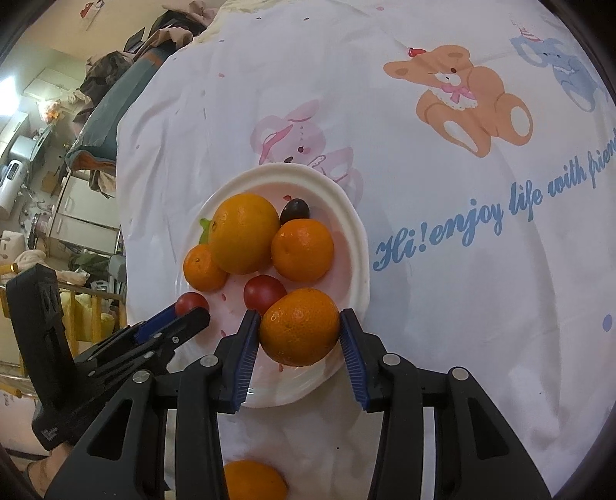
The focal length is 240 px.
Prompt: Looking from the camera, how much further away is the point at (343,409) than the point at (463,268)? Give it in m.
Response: 0.026 metres.

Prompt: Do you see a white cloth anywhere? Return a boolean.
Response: True

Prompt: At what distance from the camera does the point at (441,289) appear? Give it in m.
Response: 0.113 metres.

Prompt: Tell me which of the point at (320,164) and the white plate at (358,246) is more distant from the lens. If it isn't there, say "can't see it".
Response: The point at (320,164).

